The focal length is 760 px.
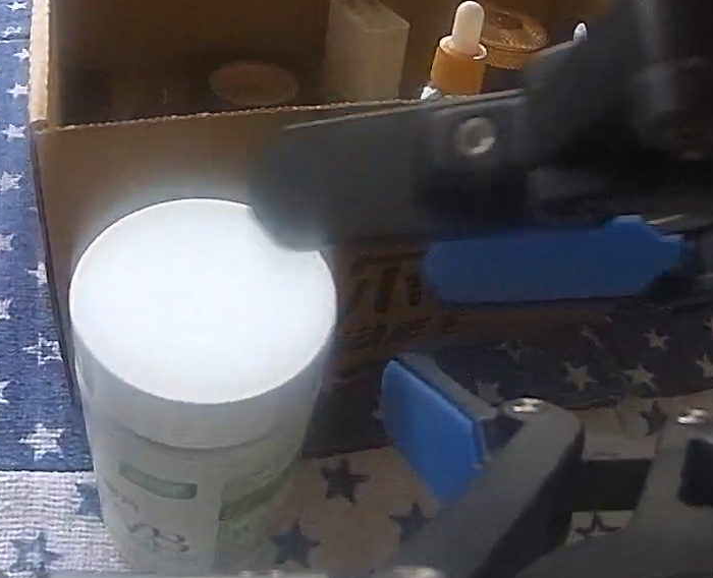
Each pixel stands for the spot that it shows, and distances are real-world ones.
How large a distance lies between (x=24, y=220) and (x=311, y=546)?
0.621 feet

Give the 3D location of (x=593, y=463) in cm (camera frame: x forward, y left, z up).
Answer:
(9.8, -3.2, -2.4)

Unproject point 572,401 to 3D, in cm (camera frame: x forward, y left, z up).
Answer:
(30.2, -8.9, -4.7)

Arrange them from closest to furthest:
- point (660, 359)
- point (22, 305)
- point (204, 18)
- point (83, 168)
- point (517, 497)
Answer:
point (517, 497) < point (83, 168) < point (22, 305) < point (660, 359) < point (204, 18)

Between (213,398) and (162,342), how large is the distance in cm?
1.5

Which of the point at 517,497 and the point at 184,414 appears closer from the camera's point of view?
the point at 517,497

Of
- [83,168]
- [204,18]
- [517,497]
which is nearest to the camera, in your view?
[517,497]

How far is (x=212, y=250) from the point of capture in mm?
146

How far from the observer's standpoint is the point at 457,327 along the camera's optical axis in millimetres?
300

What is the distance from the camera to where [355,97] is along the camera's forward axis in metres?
0.420

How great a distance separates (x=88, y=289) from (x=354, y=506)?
0.150 metres

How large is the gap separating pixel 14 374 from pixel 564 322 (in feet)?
0.744

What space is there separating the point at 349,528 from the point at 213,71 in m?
0.271

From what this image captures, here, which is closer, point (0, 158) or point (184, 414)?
point (184, 414)

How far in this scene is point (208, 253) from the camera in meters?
0.145

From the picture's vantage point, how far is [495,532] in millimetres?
77

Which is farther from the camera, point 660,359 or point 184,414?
point 660,359

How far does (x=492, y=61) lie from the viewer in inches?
16.48

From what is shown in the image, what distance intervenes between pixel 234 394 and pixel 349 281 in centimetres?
13.3

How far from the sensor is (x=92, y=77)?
1.298 feet

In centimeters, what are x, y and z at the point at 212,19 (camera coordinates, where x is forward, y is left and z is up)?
(40.5, 7.8, 15.1)

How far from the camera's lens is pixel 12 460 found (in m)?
0.235

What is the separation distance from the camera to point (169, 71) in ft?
1.365
